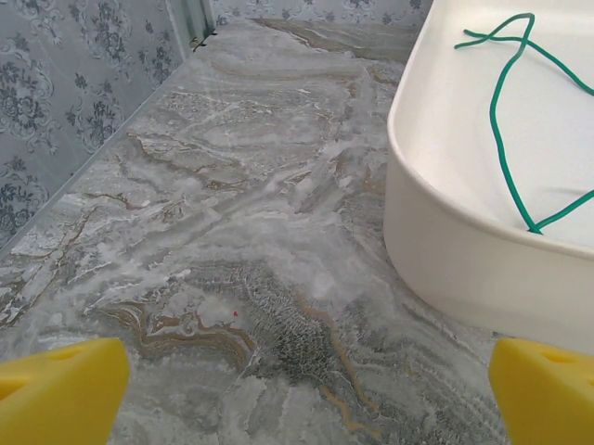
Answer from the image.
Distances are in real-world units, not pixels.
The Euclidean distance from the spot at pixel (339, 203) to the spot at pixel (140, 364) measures 5.2 in.
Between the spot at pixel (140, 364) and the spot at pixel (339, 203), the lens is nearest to the spot at pixel (140, 364).
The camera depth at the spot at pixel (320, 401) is 5.8 in.
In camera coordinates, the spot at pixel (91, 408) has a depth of 3.2 in.
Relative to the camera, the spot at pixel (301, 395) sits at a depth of 5.8 in.
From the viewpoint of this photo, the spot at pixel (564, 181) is 8.3 in away.
